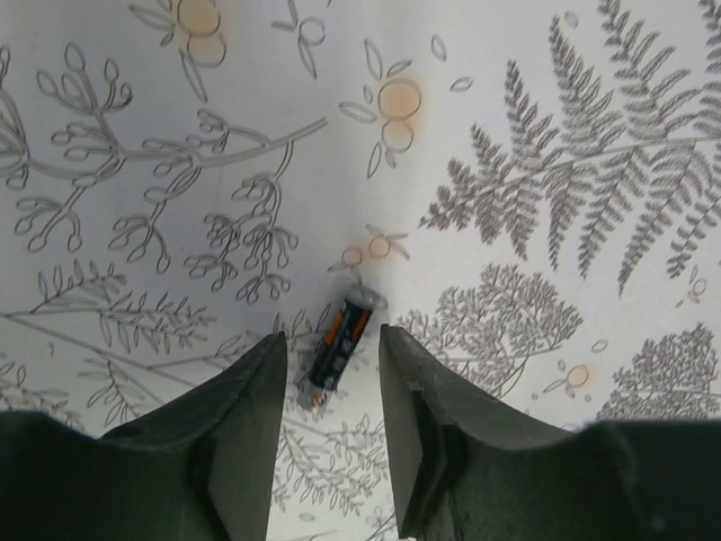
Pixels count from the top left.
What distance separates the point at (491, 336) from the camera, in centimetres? 17cm.
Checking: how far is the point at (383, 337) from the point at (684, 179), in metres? 0.12m.
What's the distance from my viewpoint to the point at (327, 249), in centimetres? 15cm.
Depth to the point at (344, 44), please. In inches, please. 5in.
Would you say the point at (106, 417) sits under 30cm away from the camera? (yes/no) Yes.
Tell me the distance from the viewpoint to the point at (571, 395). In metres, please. 0.19m.
